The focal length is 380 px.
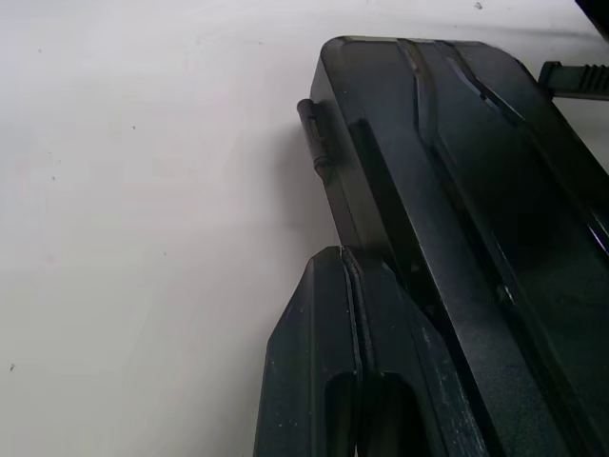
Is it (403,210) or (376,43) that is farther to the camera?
(376,43)

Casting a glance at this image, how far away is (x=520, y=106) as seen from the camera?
0.12 m

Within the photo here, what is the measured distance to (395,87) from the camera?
111 mm

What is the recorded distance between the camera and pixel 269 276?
0.11 meters

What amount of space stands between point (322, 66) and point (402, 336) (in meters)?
0.09

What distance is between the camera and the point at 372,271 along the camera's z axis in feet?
0.26

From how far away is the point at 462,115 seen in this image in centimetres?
11.0

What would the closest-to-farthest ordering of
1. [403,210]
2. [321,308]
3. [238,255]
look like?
[321,308] → [403,210] → [238,255]

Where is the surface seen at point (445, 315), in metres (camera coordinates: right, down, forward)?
(0.028, 0.017, 0.074)

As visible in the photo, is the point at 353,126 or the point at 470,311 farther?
the point at 353,126

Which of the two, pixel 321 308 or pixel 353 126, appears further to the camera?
pixel 353 126

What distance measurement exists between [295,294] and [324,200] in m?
0.05

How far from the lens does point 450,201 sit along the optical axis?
0.295 ft

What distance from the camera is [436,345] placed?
0.06m

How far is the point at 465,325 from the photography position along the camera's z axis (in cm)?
7.3

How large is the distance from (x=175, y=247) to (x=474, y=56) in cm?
11.7

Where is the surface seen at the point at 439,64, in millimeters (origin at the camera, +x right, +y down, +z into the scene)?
(44, -55, 121)

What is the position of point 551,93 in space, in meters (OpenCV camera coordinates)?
(0.098, -0.055, 0.148)

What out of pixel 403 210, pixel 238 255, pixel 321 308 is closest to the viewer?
pixel 321 308

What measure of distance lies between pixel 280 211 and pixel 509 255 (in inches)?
2.54

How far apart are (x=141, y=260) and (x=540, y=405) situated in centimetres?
9.8

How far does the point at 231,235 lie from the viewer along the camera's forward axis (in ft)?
0.36
